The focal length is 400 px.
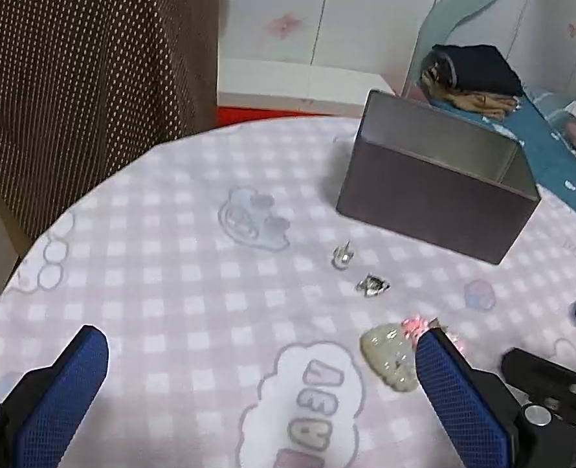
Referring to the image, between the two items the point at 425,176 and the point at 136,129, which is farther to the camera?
the point at 136,129

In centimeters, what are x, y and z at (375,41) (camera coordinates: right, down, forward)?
(32.5, -69.4, 130.0)

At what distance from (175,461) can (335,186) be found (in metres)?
0.24

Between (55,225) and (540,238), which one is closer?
(55,225)

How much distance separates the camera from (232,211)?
28.7 centimetres

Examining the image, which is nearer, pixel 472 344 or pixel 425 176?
pixel 472 344

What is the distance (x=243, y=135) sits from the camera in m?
0.36

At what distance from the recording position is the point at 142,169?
305 millimetres

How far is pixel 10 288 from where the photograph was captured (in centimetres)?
20.5

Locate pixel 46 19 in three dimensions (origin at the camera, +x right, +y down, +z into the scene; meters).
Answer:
(-0.385, -0.345, 0.484)

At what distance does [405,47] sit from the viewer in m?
1.32

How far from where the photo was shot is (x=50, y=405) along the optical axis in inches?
2.86

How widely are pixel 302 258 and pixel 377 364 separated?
8.9cm

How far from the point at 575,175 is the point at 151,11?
129.2cm

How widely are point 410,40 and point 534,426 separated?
4.928 feet

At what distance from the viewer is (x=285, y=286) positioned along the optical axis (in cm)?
24.7

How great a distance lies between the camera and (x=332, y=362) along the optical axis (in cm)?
21.4
